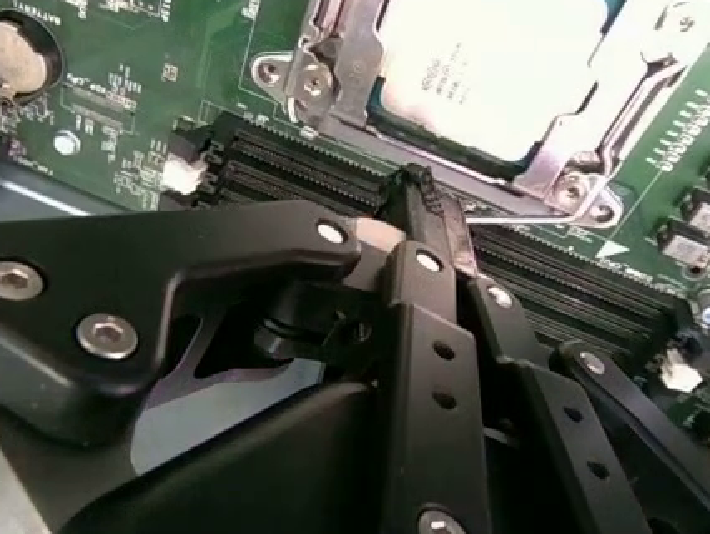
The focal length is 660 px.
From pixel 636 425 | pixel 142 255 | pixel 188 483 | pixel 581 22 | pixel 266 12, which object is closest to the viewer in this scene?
pixel 188 483

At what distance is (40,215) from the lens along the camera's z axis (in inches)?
7.88

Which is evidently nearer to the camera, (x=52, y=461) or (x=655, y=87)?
(x=52, y=461)

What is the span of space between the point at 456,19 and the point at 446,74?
1.3 centimetres

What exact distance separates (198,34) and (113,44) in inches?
0.98

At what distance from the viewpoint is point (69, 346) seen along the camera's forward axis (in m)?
0.069

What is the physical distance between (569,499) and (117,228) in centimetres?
6.7

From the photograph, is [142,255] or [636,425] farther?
[636,425]

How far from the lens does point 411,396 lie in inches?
3.14

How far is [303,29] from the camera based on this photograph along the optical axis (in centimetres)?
15.6

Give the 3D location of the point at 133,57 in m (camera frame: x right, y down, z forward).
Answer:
(-0.059, -0.056, 0.175)

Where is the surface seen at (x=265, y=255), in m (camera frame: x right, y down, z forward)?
(-0.013, -0.002, 0.099)

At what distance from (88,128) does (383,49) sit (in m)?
0.095

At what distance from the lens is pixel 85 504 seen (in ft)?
0.219

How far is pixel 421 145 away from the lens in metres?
0.168

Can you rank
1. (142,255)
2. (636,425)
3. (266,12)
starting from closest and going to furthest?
1. (142,255)
2. (636,425)
3. (266,12)

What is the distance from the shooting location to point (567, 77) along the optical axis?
0.147 meters

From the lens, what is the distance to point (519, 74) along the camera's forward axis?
14.9 centimetres

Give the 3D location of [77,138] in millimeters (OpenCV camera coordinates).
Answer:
(-82, -38, 196)

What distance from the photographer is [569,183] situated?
0.164 meters

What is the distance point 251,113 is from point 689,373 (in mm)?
141

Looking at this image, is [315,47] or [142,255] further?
[315,47]
